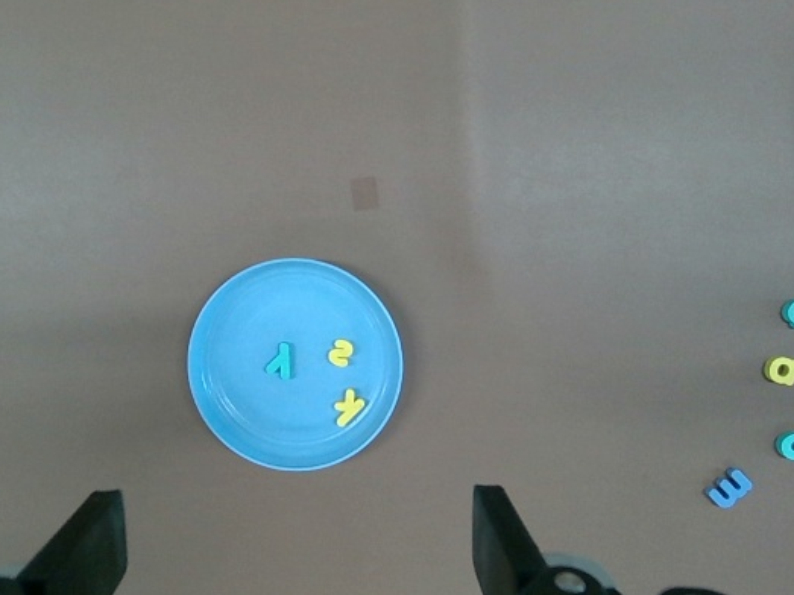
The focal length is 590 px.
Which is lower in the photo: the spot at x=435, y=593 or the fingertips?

The spot at x=435, y=593.

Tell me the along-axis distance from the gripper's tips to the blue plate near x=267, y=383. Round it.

Approx. 0.39 metres.

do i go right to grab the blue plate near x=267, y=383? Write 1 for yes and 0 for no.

0

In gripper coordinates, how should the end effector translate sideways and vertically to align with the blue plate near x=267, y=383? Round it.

0.06 metres left / 0.07 metres down.

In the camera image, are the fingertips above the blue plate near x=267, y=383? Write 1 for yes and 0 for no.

0.

